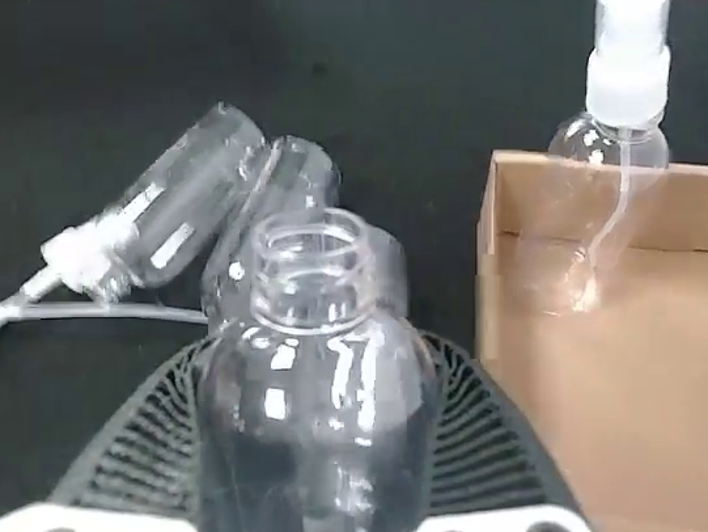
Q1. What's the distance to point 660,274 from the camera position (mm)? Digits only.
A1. 271

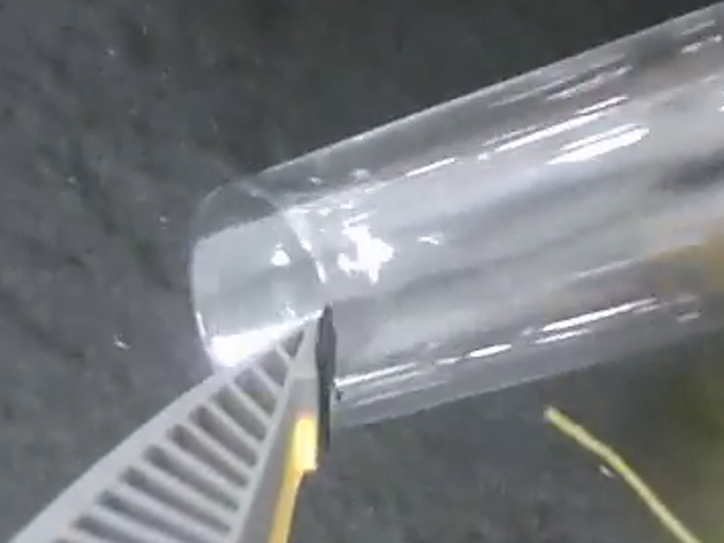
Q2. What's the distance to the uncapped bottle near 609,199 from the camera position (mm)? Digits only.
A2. 119

